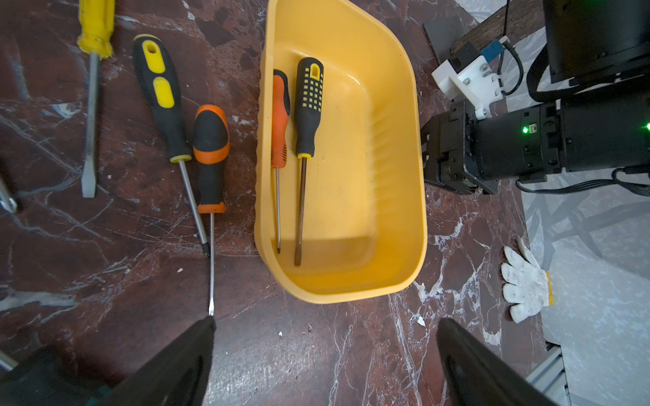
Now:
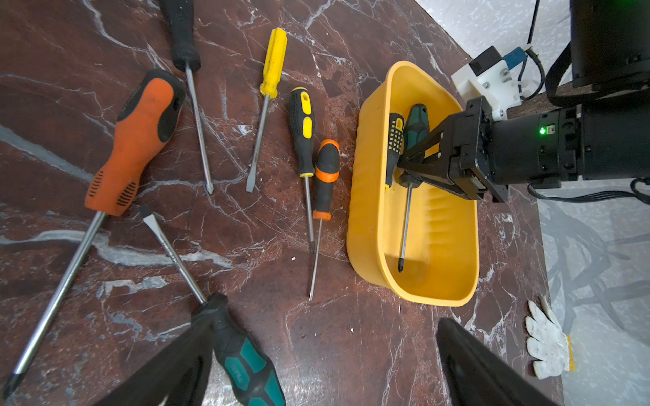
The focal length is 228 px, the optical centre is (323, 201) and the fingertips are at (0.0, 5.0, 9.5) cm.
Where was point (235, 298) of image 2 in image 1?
[89, 341]
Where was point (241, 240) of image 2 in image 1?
[86, 264]
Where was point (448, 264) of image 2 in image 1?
[394, 235]
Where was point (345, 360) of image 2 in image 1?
[273, 371]
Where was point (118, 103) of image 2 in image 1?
out of view
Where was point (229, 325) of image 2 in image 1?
[58, 390]
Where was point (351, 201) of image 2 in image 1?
[256, 181]
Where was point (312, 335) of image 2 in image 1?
[222, 355]
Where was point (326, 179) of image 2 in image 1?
[205, 160]
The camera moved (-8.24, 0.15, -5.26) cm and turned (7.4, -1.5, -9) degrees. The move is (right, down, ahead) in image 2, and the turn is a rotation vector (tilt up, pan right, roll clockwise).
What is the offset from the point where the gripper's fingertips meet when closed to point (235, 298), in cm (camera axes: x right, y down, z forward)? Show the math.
In image 1: (89, 341)
Lens distortion: small
Without the rotation = (89, 341) rotated by (-7.4, 1.5, 9) degrees = (61, 338)
Parallax in x = 61 - 235 = -174 px
Pixels from centre = 61 - 323 = -262 px
Depth = (focal length * move right - pixels from centre * move ahead) / parallax = (228 * (-8.24) - (-262) * (-5.26)) / (-174) = (-1878.72 - 1378.12) / (-174) = -3256.84 / (-174) = 18.7 cm
Right of the camera ~ -7.2 cm
Down from the camera ~ 7.4 cm
Offset = (right, down, depth) - fingertips = (-7.2, 7.4, 18.7) - (0.0, 5.0, 9.5) = (-7.2, 2.4, 9.2) cm
Would closing now pinch that exact spot? no
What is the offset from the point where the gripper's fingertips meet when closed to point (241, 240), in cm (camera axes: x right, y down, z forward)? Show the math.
In image 1: (86, 264)
Lens distortion: small
Without the rotation = (86, 264) rotated by (-7.4, 1.5, 9) degrees = (81, 256)
Parallax in x = 81 - 241 = -160 px
Pixels from centre = 81 - 323 = -242 px
Depth = (focal length * move right - pixels from centre * move ahead) / parallax = (228 * (-8.24) - (-242) * (-5.26)) / (-160) = (-1878.72 - 1272.92) / (-160) = -3151.64 / (-160) = 19.7 cm
Right of the camera ~ -7.1 cm
Down from the camera ~ 3.1 cm
Offset = (right, down, depth) - fingertips = (-7.1, 3.1, 19.7) - (0.0, 5.0, 9.5) = (-7.1, -1.9, 10.2) cm
Would closing now pinch that exact spot? no
